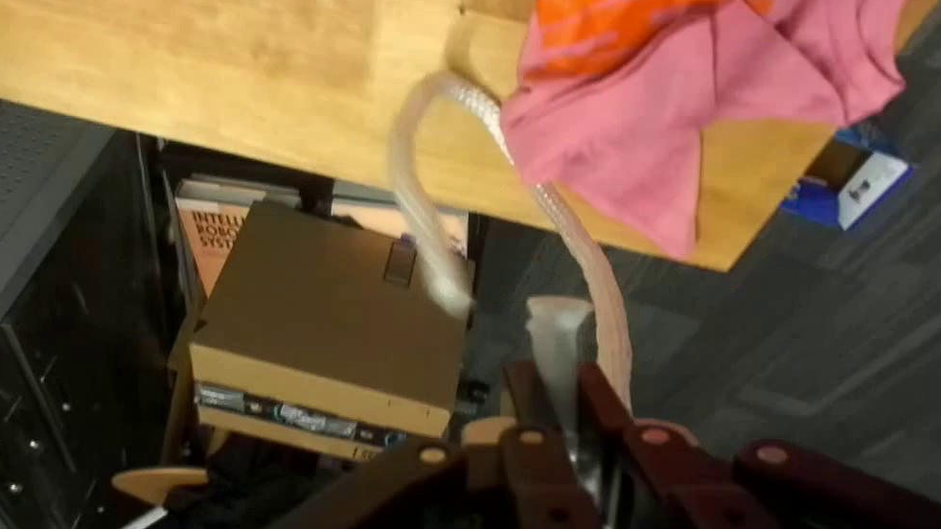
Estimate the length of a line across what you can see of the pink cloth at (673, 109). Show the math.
Physical size ≈ 21.0 cm
Edges: (503, 109), (878, 109)
Apparent size = 878 - 503 = 375 px
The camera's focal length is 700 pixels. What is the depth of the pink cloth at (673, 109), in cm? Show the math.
Distance = focal length * physical size / apparent size = 700 * 21.0 / 375 = 39.2 cm
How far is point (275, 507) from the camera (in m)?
1.247
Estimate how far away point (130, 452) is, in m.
2.042
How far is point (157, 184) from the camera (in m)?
1.739
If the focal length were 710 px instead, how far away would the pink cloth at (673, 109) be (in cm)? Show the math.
Distance = focal length * physical size / apparent size = 710 * 21.0 / 375 = 39.8 cm
